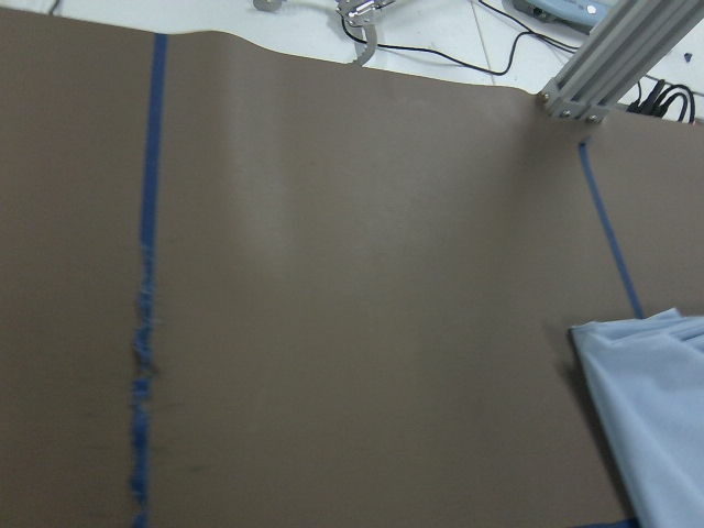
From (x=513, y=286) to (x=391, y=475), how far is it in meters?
0.18

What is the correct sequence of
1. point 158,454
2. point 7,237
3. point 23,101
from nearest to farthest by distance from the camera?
point 158,454, point 7,237, point 23,101

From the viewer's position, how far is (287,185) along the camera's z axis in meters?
0.40

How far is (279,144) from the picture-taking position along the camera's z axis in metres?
0.41

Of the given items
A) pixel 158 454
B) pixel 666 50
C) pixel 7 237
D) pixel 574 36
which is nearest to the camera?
pixel 158 454

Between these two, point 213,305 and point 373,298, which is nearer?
point 213,305

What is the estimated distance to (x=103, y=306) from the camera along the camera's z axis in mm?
318

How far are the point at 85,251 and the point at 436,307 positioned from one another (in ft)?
0.80

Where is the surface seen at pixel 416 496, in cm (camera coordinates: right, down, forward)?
(4.0, 14.4, 32.2)

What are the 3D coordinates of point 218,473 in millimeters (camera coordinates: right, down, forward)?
(-78, 120, 296)

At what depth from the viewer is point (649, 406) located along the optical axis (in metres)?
0.40

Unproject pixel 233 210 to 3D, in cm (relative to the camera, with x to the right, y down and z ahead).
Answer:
(-8.6, -4.1, 37.2)

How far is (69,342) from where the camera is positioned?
30.4cm

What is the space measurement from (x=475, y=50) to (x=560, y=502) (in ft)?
1.91

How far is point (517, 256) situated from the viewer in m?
0.43

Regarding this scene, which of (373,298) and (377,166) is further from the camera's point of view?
(377,166)

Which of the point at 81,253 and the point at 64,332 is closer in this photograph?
the point at 64,332

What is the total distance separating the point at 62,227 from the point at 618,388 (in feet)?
1.38

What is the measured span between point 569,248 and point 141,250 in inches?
13.74

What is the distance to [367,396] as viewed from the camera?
1.118ft

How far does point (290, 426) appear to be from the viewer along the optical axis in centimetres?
31.9

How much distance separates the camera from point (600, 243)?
463 millimetres

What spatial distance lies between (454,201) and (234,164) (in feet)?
0.60
